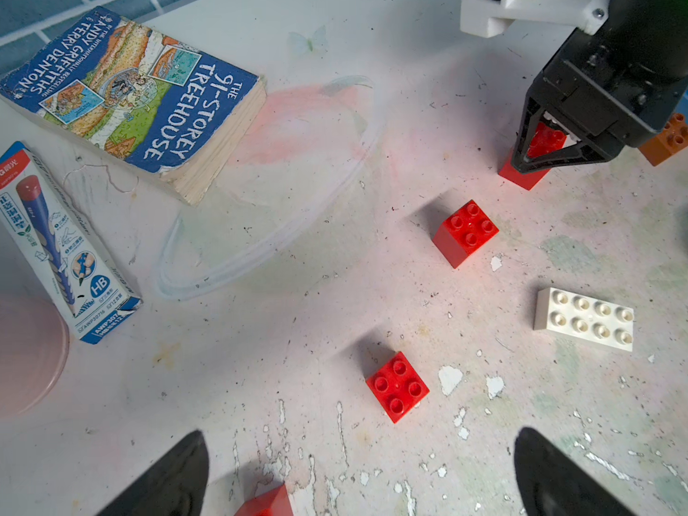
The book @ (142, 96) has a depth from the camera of 0.286m.
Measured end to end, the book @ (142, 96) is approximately 0.200m.
